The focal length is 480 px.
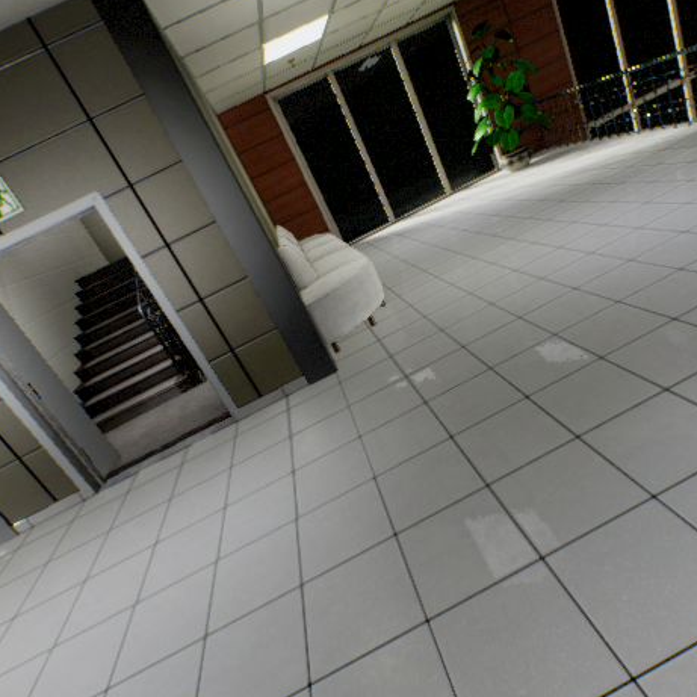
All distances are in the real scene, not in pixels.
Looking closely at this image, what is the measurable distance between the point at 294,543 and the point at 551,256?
11.6 feet

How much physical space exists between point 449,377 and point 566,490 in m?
1.42

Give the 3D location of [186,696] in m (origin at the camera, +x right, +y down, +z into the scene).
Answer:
(-0.66, 1.45, 2.06)

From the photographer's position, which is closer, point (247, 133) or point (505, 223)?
point (505, 223)

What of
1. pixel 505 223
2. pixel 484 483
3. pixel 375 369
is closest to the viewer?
pixel 484 483

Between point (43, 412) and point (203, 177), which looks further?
point (43, 412)

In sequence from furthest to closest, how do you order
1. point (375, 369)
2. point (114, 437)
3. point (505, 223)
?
point (505, 223) → point (114, 437) → point (375, 369)

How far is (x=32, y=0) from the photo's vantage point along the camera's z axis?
3.22 metres

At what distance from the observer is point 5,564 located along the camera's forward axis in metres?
4.04

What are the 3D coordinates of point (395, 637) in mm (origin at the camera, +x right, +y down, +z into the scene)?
(184, 1096, 1836)

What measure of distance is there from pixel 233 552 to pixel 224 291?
2146 millimetres

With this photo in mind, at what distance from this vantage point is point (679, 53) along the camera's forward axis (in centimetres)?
615

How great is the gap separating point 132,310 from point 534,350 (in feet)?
19.3

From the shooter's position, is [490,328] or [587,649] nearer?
[587,649]

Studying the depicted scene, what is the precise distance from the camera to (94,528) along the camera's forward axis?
3.88 m

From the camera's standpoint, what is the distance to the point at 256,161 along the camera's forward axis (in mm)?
9570

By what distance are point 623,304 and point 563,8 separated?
382 inches

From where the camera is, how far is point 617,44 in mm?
9985

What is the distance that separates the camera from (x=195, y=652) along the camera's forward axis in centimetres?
225

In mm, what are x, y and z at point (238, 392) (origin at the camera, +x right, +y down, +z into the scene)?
(-971, 391, 4398)

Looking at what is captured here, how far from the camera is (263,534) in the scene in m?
2.79

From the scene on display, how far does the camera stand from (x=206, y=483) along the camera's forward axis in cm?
368

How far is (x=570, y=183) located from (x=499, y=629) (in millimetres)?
6526
